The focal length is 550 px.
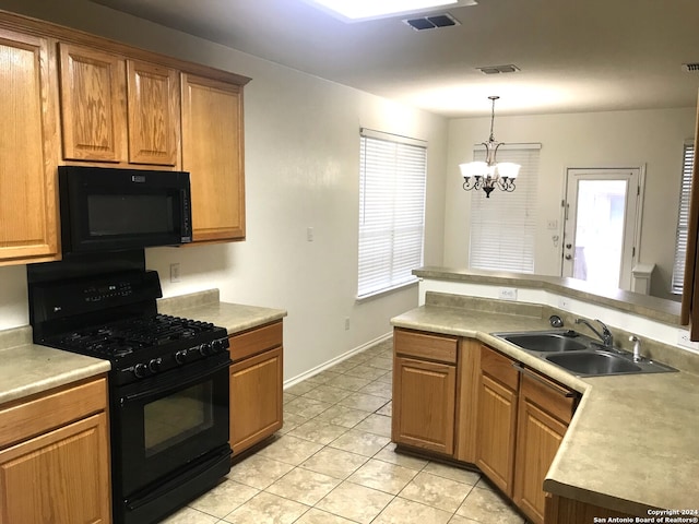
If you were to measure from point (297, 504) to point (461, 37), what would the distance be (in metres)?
2.84

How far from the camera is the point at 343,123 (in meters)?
5.07

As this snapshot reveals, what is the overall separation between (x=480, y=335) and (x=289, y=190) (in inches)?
81.9

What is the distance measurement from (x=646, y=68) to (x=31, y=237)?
4201 millimetres

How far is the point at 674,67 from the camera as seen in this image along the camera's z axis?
4.04m

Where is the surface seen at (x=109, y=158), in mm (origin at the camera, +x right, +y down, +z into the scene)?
(-1156, -498, 2646)

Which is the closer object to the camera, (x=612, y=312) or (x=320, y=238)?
(x=612, y=312)

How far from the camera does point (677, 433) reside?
180 cm

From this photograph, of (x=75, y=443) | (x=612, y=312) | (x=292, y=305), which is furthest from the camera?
(x=292, y=305)

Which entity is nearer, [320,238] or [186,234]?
[186,234]

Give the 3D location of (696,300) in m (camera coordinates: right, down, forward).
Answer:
(0.83, 0.09, 1.31)

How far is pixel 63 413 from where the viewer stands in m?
2.20

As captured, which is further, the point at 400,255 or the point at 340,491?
the point at 400,255

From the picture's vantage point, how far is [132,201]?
2.77 meters

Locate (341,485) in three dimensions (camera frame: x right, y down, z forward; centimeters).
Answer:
(-5, 124, 306)

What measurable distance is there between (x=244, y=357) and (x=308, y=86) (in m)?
2.45

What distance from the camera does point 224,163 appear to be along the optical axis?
334cm

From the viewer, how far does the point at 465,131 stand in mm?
7230

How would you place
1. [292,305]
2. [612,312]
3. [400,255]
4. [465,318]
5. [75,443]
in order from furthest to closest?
[400,255]
[292,305]
[465,318]
[612,312]
[75,443]

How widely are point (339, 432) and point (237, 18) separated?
8.72ft

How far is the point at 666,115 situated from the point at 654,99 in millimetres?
736

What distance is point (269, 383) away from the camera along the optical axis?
134 inches

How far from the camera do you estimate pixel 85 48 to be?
2.48m
